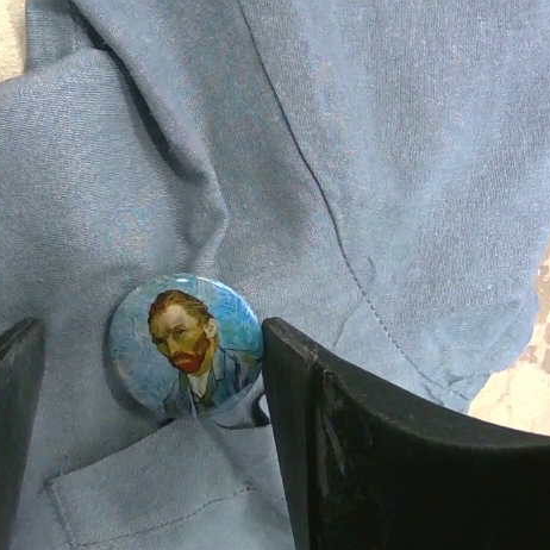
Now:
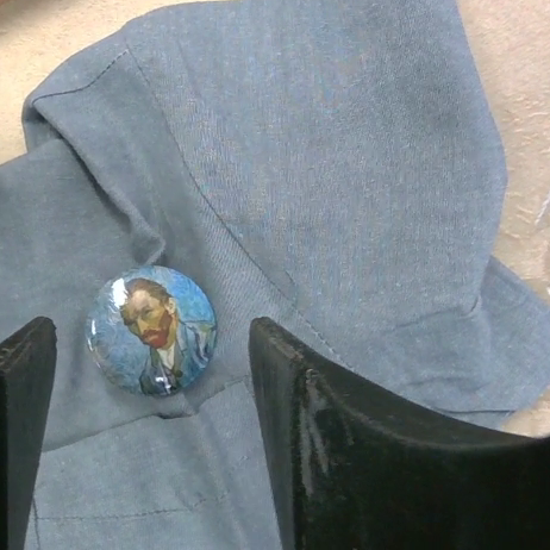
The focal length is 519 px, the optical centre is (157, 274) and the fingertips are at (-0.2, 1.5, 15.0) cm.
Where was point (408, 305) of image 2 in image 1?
[470, 294]
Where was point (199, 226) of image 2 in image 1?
[292, 201]
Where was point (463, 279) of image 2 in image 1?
[524, 274]
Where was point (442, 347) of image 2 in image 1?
[481, 329]
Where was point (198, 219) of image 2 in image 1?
[292, 192]
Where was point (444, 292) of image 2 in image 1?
[504, 284]
